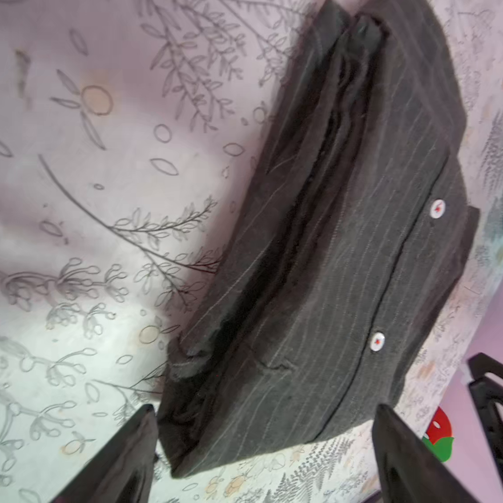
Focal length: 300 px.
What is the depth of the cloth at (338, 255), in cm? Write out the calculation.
Actual size ≈ 22.5 cm
Endpoints: (250, 456), (439, 26)
Size in the image = √((439 - 250)² + (456 - 26)²) = 470 px
Distance from the camera = focal length × actual size / size in the image = 300 × 22.5 / 470 = 14.4 cm
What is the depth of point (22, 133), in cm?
8.4
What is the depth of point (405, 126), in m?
0.145
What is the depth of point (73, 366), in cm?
11.6
